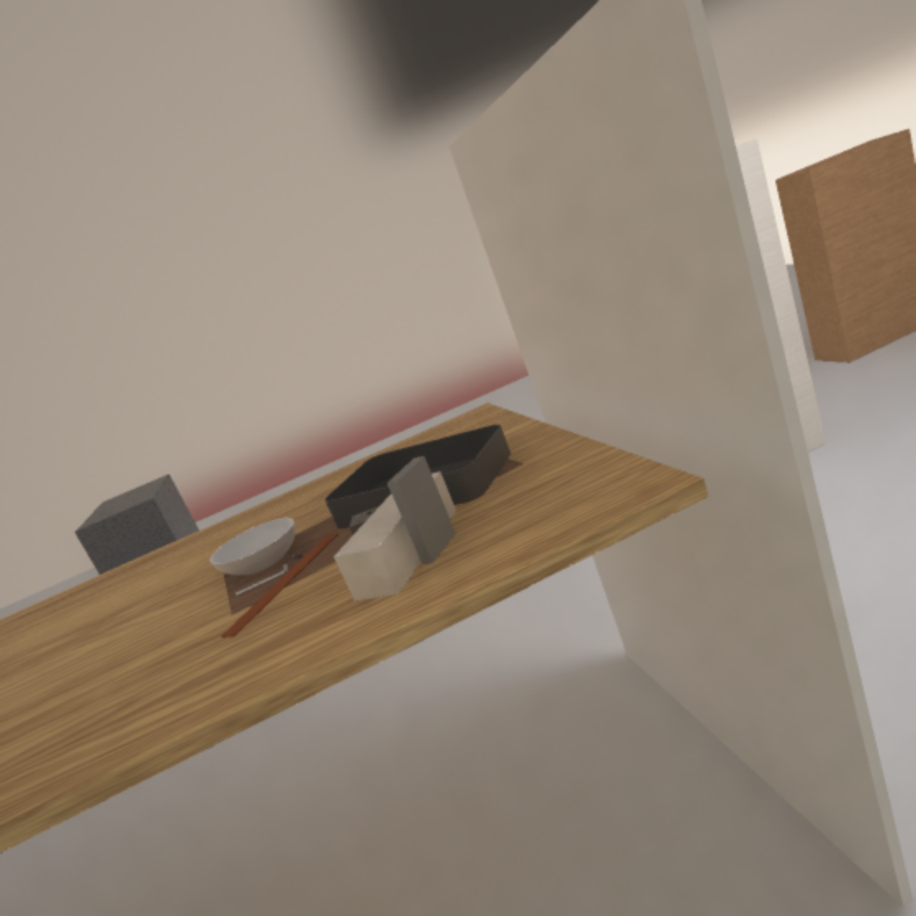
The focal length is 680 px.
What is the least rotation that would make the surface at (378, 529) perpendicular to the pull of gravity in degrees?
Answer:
1
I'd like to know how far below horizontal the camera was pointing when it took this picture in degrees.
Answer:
16
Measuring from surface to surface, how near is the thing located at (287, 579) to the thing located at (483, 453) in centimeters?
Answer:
2
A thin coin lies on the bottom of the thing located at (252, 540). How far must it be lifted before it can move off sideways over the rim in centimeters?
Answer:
4
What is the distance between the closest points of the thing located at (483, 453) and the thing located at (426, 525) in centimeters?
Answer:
10
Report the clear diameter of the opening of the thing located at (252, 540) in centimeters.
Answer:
14
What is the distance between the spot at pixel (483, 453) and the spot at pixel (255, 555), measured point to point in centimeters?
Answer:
40
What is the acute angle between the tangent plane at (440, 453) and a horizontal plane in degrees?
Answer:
90
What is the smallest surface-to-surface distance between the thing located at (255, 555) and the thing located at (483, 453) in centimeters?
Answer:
6
